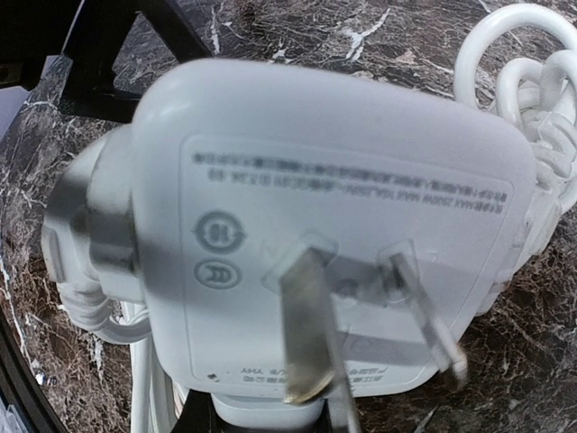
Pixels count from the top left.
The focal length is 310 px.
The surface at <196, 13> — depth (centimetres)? 26.3 centimetres
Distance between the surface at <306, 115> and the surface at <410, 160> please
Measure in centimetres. 1.3 centimetres
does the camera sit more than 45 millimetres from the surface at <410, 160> No
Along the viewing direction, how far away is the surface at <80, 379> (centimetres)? 16.8 centimetres
